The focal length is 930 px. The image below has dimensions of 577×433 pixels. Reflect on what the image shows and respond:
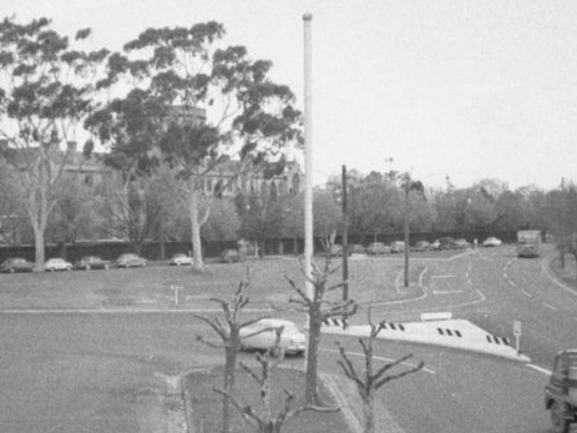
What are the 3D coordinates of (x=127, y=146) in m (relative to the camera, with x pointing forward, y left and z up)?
(62.56, 11.00, 4.78)

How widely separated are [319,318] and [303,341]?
12.4 meters

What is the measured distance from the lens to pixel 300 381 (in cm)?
2753

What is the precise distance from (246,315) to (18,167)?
1061 inches

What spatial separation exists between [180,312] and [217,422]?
28773mm

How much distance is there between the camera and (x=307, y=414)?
22746 mm

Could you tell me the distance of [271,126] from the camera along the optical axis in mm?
62300

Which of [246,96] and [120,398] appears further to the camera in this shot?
[246,96]

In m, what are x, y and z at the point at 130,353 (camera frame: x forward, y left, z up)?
(34.04, 5.89, -5.09)

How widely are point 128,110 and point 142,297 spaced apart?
13.3 metres

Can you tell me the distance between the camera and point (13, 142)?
214ft

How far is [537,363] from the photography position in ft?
111

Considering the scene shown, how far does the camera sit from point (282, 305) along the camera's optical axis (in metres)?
52.9

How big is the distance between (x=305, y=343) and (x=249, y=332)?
221 centimetres

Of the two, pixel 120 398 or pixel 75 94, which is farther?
pixel 75 94

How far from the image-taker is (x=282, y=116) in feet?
207

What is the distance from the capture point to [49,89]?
6479cm

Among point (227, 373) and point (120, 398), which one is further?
point (120, 398)

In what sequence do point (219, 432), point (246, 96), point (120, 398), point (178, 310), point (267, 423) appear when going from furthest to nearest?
point (246, 96), point (178, 310), point (120, 398), point (219, 432), point (267, 423)

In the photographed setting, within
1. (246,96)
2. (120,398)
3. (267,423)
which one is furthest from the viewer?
(246,96)

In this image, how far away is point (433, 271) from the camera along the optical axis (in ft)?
267

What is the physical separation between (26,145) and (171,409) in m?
45.7

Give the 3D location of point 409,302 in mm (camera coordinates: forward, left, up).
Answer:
(56880, -7157, -5162)
